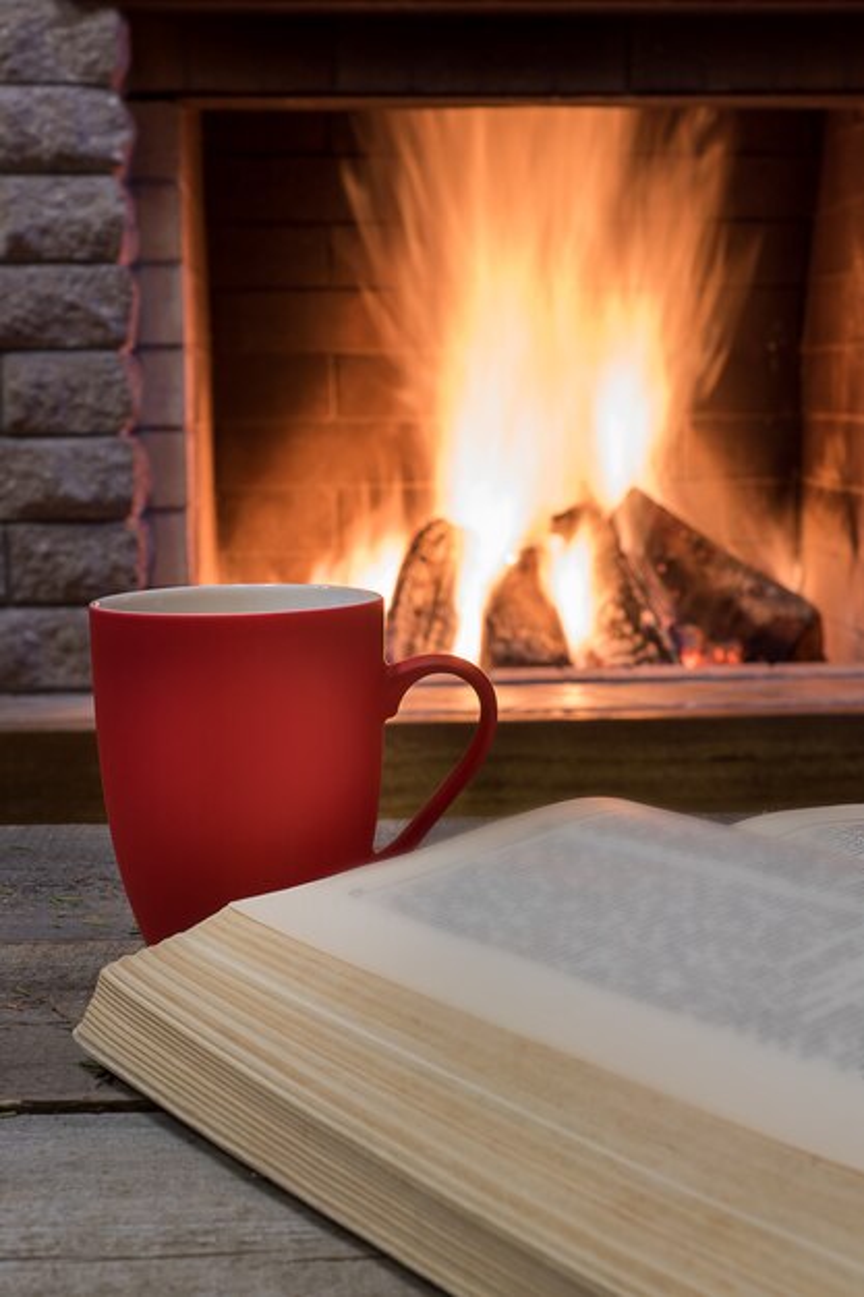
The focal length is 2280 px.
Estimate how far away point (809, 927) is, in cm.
61.6
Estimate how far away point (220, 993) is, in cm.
61.1
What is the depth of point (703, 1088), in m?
0.580
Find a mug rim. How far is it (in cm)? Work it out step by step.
Position in the image: (241, 595)
Endpoints: (90, 603), (382, 597)
Size in pixels = √((382 - 90)² + (603 - 597)²) = 292 px
Real size ≈ 8.8 cm
Distance from the camera = focal length × real size / size in pixels = 2280 × 8.8 / 292 = 68.7 cm
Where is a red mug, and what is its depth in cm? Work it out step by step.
Position in the image: (251, 738)
Endpoints: (110, 813), (463, 659)
Size in pixels = √((463 - 110)² + (813 - 659)²) = 385 px
Real size ≈ 11.0 cm
Distance from the camera = focal length × real size / size in pixels = 2280 × 11.0 / 385 = 65.1 cm
